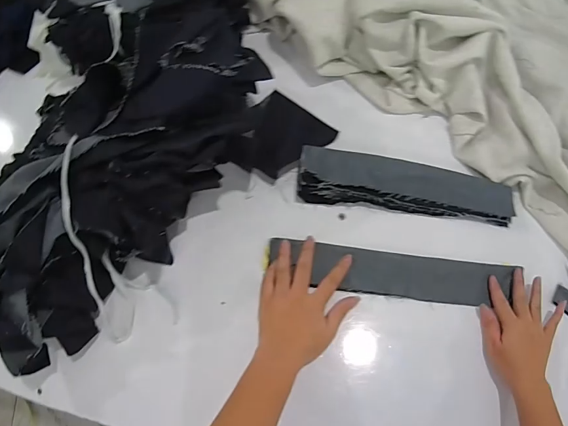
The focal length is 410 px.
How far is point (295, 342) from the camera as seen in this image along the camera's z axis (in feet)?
1.487

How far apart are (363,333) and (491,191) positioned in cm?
29.1

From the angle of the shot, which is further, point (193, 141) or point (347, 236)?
point (347, 236)

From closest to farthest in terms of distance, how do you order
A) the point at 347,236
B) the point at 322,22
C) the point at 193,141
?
the point at 193,141 < the point at 347,236 < the point at 322,22

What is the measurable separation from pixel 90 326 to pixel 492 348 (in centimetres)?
52.6

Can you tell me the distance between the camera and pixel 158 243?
486 mm

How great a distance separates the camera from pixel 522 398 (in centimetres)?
37.9

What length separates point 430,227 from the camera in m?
0.537

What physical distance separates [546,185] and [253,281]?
18.67 inches

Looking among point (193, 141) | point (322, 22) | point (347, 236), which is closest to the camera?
point (193, 141)

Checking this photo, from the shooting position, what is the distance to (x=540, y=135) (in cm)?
51.7

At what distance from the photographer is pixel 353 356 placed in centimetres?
45.7

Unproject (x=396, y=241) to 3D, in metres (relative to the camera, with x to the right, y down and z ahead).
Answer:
(0.152, 0.038, 0.529)

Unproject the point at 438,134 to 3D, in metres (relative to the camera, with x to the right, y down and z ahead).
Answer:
(0.248, -0.133, 0.619)

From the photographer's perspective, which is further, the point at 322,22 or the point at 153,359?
the point at 322,22

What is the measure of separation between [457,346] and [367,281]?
0.482 feet

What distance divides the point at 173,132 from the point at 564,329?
0.589 meters

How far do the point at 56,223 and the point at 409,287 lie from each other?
1.457 feet

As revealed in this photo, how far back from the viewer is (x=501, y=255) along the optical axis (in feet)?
1.687

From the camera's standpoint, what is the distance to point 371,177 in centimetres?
56.5

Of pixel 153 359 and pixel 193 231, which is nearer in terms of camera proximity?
pixel 153 359

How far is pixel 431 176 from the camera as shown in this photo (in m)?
0.568

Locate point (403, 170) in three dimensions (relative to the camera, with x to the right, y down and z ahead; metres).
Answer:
(0.174, -0.065, 0.572)
